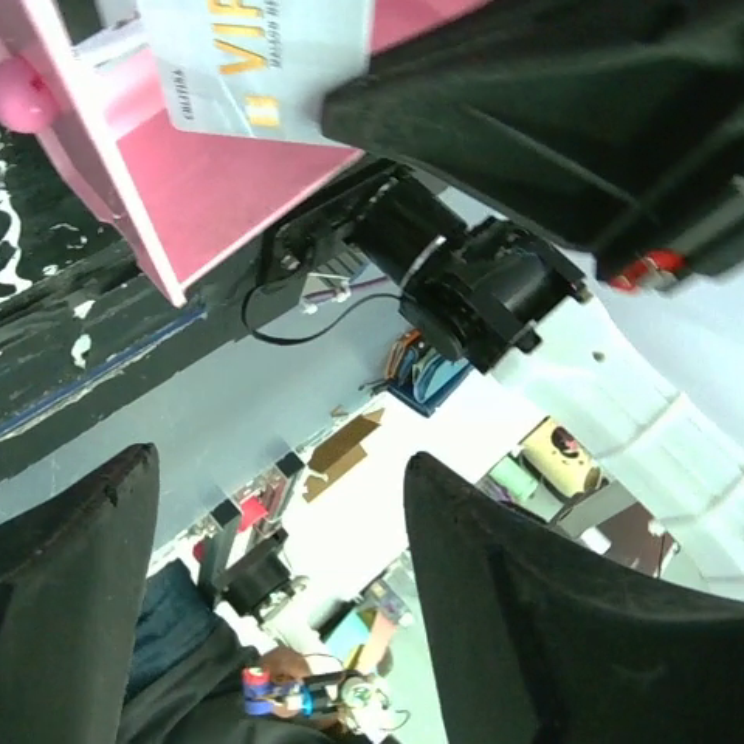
The sideways correction needed to align the end effector with the grey-white credit card @ <258, 55> is 0.5 centimetres left.
Along where the gripper points, the separation between its tips and the grey-white credit card @ <258, 55> is 8.4 centimetres.
